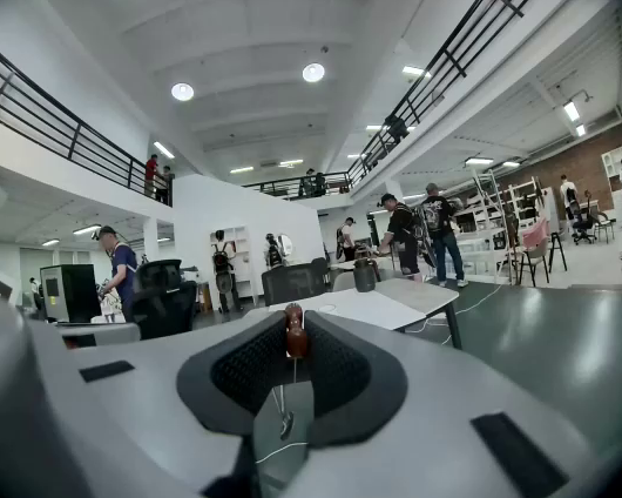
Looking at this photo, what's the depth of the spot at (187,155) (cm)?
I'd say 443 cm.

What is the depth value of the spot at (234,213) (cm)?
The depth is 390 cm.

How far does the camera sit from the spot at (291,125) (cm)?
507 cm.

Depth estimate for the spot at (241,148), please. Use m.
Roughly 5.54 m.

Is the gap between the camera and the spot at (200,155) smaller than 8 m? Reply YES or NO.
YES

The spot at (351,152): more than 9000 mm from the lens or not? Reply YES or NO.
NO

